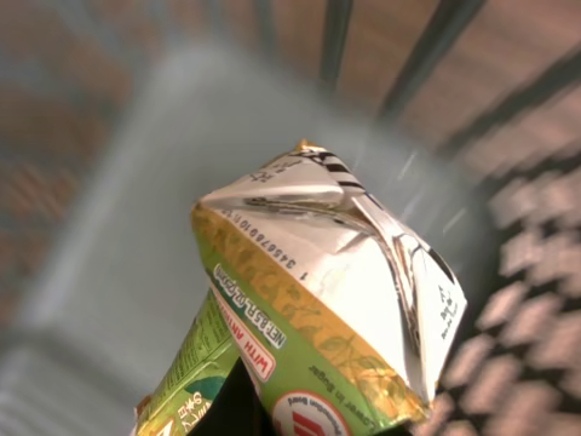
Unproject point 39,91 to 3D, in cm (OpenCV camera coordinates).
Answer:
(-11.1, -5.6, 17.2)

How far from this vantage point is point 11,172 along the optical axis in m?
0.182

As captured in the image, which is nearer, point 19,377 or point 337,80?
point 337,80

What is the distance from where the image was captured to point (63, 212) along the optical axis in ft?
0.747

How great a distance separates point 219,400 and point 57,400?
0.244m

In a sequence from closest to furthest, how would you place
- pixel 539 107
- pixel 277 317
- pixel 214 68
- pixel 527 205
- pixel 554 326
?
pixel 277 317 → pixel 539 107 → pixel 554 326 → pixel 527 205 → pixel 214 68

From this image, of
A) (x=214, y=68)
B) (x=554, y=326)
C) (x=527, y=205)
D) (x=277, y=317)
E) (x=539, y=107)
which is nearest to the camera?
(x=277, y=317)

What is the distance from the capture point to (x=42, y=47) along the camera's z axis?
6.39 inches

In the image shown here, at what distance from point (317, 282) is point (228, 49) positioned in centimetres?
19.5

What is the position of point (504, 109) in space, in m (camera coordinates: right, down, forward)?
(0.079, -0.040, 0.145)

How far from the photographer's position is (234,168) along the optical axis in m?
0.230

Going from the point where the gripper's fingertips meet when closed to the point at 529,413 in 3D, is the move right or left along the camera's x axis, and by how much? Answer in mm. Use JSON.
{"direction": "right", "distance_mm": 90}

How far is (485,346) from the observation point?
187 mm

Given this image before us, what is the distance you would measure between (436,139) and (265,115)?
0.095 metres

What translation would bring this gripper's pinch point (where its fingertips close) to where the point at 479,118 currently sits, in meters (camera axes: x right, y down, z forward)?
(0.078, -0.075, 0.064)

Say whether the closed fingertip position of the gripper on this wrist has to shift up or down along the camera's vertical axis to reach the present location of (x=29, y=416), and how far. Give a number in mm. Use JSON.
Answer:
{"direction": "down", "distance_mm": 93}

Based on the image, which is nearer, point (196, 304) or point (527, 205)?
point (527, 205)

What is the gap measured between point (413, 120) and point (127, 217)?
0.565 ft

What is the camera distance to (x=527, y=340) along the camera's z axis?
16.5cm

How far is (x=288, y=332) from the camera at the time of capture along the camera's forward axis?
6.1 centimetres

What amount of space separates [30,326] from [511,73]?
0.285 meters

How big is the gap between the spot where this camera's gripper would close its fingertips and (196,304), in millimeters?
152

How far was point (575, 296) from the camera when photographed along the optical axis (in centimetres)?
15.0

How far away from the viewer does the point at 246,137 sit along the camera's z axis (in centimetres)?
22.9

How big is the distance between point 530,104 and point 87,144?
0.212 m

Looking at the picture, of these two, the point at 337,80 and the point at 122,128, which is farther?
the point at 122,128

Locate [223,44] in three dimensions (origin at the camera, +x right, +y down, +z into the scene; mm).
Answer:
(-38, -97, 220)
